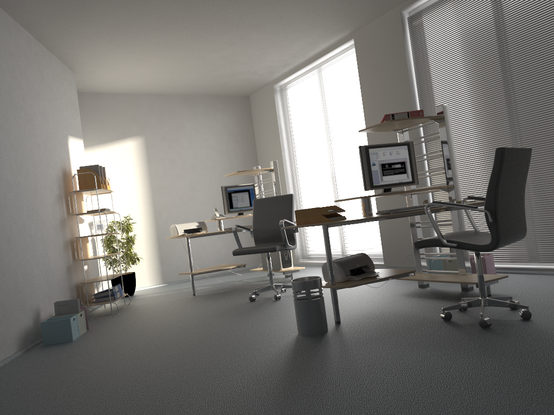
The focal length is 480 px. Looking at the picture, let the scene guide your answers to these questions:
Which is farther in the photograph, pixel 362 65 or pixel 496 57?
pixel 362 65

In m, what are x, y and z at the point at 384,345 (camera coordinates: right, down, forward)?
(0.62, 0.80, 2.77)

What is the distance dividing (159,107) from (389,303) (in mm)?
5191

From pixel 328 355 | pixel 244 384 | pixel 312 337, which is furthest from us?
pixel 312 337

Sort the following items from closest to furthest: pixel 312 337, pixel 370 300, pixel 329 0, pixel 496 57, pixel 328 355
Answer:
pixel 328 355 → pixel 312 337 → pixel 370 300 → pixel 496 57 → pixel 329 0

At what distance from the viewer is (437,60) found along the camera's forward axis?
16.7 feet

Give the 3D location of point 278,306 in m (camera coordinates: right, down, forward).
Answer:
(0.01, 0.91, 4.42)

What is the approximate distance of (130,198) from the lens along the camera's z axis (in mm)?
7229

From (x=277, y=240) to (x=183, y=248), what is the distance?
2.85m

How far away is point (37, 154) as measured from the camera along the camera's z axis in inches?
184

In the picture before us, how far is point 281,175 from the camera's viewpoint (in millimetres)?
7838

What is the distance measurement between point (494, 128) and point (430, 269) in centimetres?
152

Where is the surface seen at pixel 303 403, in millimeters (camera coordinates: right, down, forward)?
(113, 850, 2074)

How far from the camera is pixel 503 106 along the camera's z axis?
4.51 meters

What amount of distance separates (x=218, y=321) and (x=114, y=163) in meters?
3.99

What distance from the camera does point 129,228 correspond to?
6.66m

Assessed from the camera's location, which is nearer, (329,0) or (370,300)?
(370,300)

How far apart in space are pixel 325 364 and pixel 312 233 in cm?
483

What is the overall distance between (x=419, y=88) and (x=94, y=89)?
14.9 feet

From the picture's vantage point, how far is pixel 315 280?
321 centimetres

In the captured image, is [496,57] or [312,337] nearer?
[312,337]

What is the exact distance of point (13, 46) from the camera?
14.6 ft

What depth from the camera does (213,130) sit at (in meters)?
8.03
